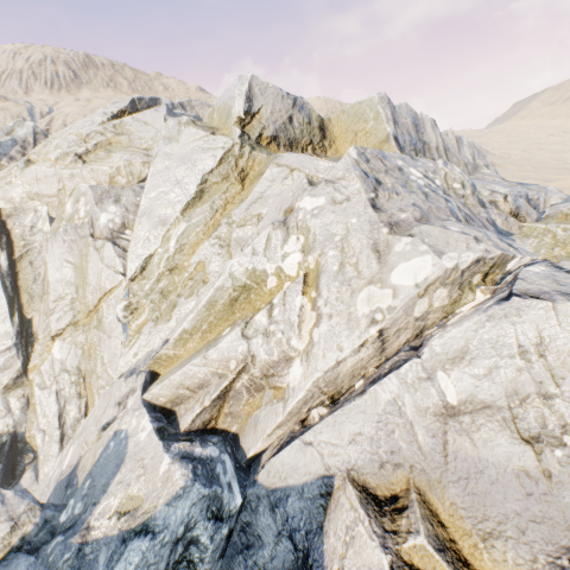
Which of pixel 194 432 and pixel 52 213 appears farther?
pixel 52 213

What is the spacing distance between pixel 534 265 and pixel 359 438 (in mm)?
3989

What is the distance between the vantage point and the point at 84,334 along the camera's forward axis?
16569mm

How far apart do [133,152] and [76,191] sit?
158 inches

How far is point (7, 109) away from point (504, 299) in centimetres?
7345

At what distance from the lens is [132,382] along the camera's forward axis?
1024 cm

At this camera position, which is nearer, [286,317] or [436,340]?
[436,340]

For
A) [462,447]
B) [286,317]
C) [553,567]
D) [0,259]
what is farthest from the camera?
[0,259]

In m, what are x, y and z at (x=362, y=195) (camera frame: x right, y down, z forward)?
(1.72, -2.04, 8.64)

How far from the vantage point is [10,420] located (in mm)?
19195

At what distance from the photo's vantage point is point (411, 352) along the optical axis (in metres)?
7.41

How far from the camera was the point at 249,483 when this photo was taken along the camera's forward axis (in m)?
6.73

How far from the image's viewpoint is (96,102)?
6381cm

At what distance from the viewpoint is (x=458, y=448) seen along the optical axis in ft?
17.8

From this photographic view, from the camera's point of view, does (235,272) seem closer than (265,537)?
No

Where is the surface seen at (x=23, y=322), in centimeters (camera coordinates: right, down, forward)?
(-1487, 211, 2037)

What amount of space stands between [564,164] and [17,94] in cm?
10755

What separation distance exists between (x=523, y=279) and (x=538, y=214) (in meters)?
13.3

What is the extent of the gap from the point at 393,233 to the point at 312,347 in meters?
2.83

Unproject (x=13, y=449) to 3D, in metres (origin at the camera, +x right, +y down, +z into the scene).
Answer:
(-13.77, 8.31, 18.58)

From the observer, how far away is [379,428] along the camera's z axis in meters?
6.06

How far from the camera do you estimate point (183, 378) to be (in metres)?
8.64

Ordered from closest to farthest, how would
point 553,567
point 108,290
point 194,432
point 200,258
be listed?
point 553,567, point 194,432, point 200,258, point 108,290
